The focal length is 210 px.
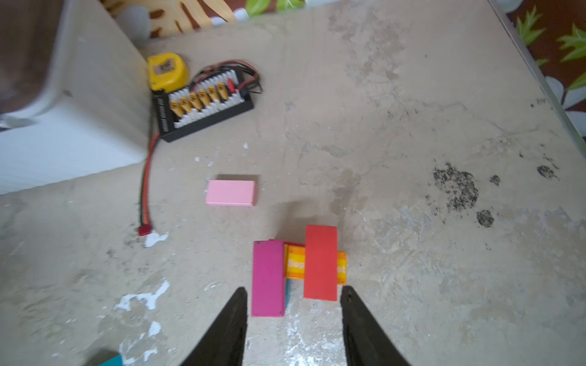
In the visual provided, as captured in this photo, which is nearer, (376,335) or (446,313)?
(376,335)

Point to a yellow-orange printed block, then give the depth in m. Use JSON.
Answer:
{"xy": [294, 266], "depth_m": 0.201}

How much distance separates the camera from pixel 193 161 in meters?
0.293

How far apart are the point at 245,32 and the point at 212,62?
78 millimetres

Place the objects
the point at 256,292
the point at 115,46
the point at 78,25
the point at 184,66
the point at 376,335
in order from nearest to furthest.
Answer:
the point at 376,335
the point at 256,292
the point at 78,25
the point at 115,46
the point at 184,66

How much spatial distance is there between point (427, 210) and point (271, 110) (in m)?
0.241

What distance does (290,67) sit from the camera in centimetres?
32.5

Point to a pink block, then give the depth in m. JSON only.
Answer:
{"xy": [230, 192], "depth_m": 0.260}

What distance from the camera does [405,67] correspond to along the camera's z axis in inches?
12.04

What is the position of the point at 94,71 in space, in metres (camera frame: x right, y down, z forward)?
(-0.213, -0.112, 0.221)

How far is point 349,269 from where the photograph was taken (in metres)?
0.237

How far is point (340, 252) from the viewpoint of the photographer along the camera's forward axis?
0.202 m

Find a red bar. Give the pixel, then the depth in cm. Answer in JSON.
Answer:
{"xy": [320, 263], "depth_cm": 18.7}

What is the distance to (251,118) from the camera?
30.5 cm

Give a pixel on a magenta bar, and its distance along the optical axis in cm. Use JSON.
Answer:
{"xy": [268, 278], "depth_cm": 18.6}

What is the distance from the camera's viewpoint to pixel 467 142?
266 millimetres

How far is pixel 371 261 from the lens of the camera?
237mm

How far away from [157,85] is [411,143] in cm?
37.5

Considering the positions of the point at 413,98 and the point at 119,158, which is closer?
the point at 119,158

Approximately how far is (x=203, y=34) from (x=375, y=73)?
30.2cm

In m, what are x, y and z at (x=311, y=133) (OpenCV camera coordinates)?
(0.027, -0.064, 0.289)

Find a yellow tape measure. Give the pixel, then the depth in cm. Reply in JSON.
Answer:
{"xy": [166, 71], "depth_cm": 31.5}
